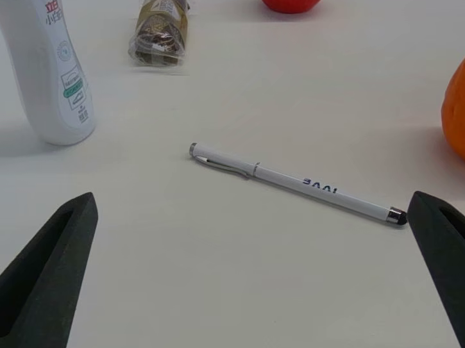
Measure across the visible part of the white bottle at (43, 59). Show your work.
Real size ≈ 3.7 cm
Edge pixels: (14, 70), (73, 49)
Size in pixels = √((73 - 14)² + (70 - 49)²) = 63 px
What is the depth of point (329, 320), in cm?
18.8
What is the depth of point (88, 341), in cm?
18.3
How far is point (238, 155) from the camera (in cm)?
27.1
